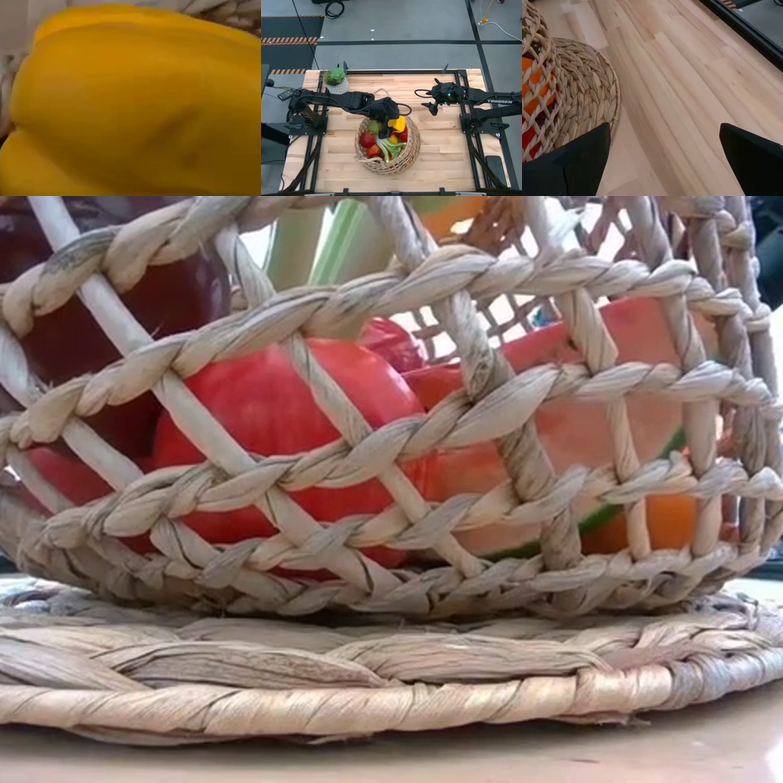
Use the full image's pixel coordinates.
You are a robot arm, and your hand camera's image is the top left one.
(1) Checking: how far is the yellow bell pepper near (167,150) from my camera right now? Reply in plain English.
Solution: 65 millimeters, roughly.
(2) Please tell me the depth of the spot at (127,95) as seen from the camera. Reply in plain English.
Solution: Looks like 62 millimeters.
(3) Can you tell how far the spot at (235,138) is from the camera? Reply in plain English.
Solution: About 65 millimeters.
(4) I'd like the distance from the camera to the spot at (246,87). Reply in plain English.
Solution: Roughly 63 millimeters from the viewpoint.
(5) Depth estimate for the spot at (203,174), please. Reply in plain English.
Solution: The camera is 67 millimeters from the spot at (203,174).
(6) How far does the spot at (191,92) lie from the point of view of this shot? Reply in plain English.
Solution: Maybe 61 millimeters.
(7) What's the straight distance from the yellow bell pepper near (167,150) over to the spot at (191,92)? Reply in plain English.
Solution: Close to 12 millimeters.
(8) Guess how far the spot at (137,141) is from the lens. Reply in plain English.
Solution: It's roughly 63 millimeters from the lens.
